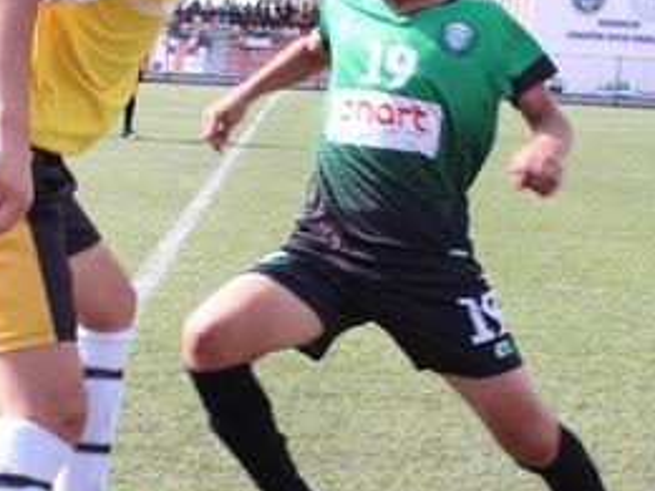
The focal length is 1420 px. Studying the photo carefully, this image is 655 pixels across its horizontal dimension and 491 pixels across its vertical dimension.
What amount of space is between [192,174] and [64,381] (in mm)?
10917

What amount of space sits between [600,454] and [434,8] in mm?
1828

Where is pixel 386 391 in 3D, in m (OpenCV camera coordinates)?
(0.22, 0.55, 5.32)

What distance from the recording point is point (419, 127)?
11.1 ft

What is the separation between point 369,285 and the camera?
3.38m

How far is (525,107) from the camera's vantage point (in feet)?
11.2

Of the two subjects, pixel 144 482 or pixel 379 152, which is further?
pixel 144 482

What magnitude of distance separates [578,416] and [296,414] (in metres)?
1.02

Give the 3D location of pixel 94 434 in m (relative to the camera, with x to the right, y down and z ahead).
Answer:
(-0.53, 0.43, 3.22)

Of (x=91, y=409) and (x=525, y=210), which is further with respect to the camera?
(x=525, y=210)

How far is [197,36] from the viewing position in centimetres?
6327

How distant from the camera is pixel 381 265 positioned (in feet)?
11.1

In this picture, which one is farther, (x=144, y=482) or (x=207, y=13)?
(x=207, y=13)

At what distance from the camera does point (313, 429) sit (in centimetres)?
475

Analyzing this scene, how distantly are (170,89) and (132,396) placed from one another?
34012 mm

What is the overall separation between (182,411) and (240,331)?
163 centimetres

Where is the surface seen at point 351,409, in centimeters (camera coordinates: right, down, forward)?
(9, 58, 504)

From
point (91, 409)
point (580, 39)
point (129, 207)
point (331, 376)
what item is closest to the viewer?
point (91, 409)

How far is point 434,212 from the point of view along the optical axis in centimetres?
339

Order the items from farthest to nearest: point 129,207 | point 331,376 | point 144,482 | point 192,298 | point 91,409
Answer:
point 129,207
point 192,298
point 331,376
point 144,482
point 91,409

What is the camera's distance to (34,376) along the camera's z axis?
2.57 metres

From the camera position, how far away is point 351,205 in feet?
11.3

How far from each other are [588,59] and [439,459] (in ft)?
183
